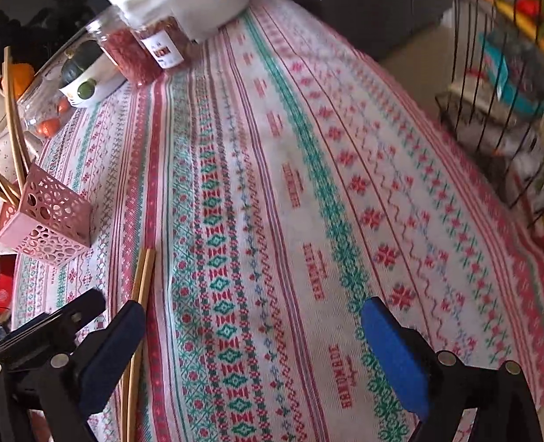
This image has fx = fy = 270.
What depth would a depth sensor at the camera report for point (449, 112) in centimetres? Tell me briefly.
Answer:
The z-distance from the camera to point (449, 112) is 30.8 centimetres.
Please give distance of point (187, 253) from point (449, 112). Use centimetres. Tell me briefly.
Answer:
The 3D distance between point (187, 253) and point (449, 112) comes to 38.6 centimetres.
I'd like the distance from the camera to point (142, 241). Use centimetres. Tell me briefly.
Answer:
Point (142, 241) sits 23.5 centimetres from the camera.
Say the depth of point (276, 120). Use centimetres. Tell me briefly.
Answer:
The picture puts point (276, 120) at a depth of 24.9 centimetres.
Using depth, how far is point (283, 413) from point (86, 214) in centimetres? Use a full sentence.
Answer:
The vector from point (283, 413) to point (86, 214) has a length of 29.5 centimetres.
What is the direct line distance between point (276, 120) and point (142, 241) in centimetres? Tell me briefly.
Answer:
Point (276, 120) and point (142, 241) are 17.2 centimetres apart.
